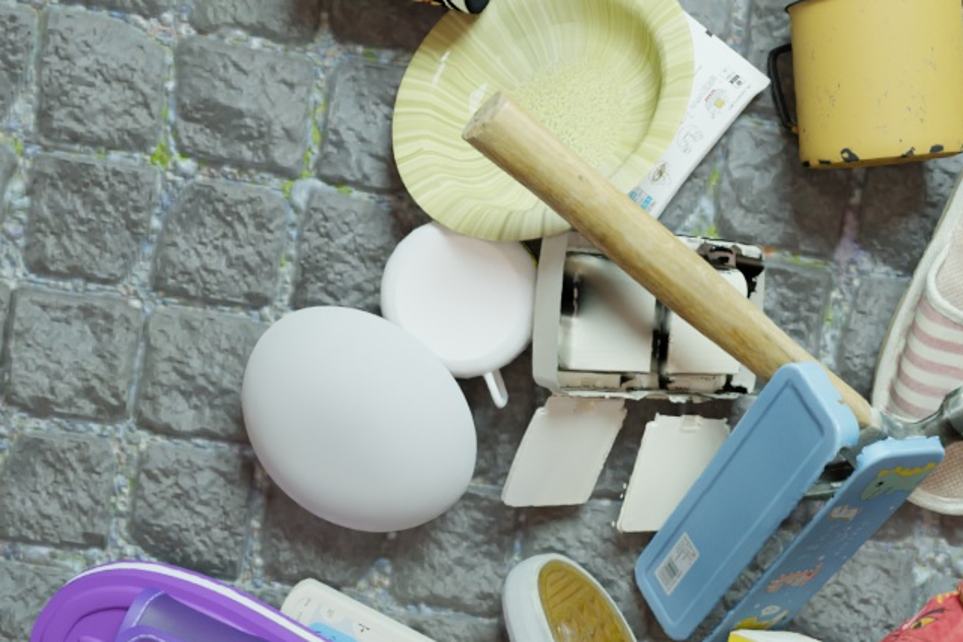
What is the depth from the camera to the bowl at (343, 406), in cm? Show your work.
Opposite edges: (243, 419), (473, 419)
Real size parallel to the image plane ≈ 13.3 cm
Size in pixels = 473 - 243 = 230 px
Focal length ≈ 1380 px
Distance from the camera = focal length · real size / size in pixels = 1380 · 13.3 / 230 = 79.8 cm
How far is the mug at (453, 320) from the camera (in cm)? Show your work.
Opposite edges: (494, 242), (495, 406)
Real size parallel to the image plane ≈ 9.6 cm
Size in pixels = √((495 - 494)² + (406 - 242)²) = 164 px
Distance from the camera = focal length · real size / size in pixels = 1380 · 9.6 / 164 = 80.8 cm
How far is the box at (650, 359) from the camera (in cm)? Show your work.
Opposite edges: (683, 238), (638, 533)
Real size parallel to the image plane ≈ 17.5 cm
Size in pixels = √((683 - 638)² + (533 - 238)²) = 298 px
Distance from the camera = focal length · real size / size in pixels = 1380 · 17.5 / 298 = 81.0 cm
